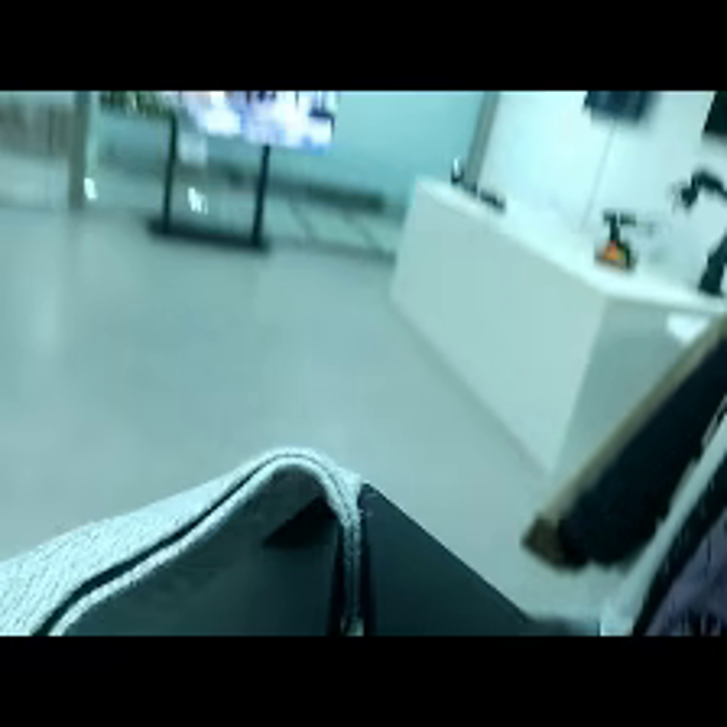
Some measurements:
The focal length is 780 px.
* **estimated depth of point <673, 404>:** 43.0 inches
* **point <569, 517> camera range:** 44.7 inches
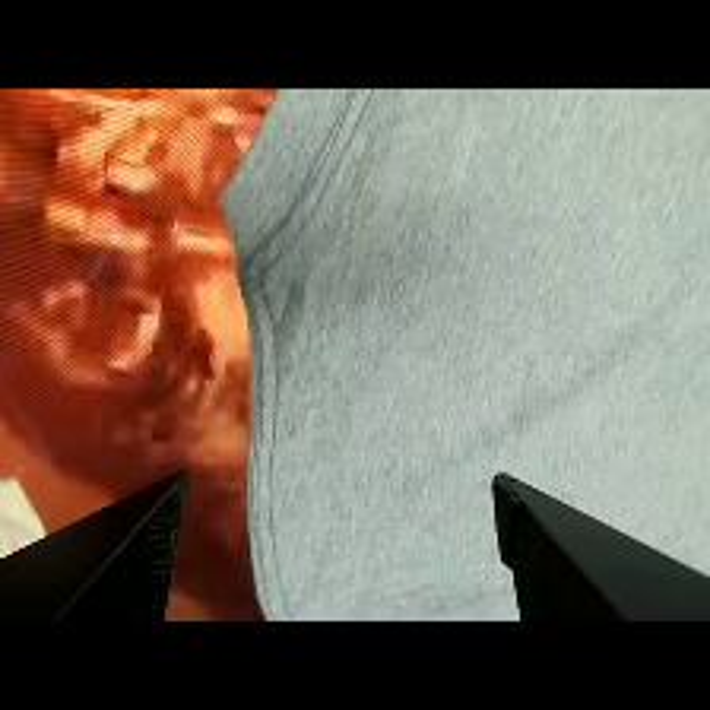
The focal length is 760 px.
* **estimated depth of point <391, 400>:** 12.6 inches
* **point <343, 518> camera range:** 13.2 inches
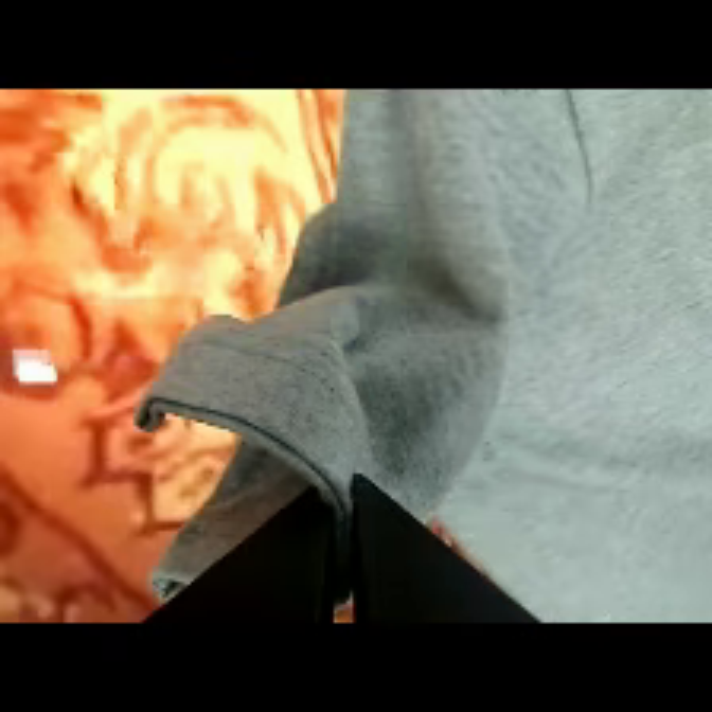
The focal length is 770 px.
* **estimated depth of point <42, 554>:** 9.7 inches
* **point <30, 227> camera range:** 8.6 inches
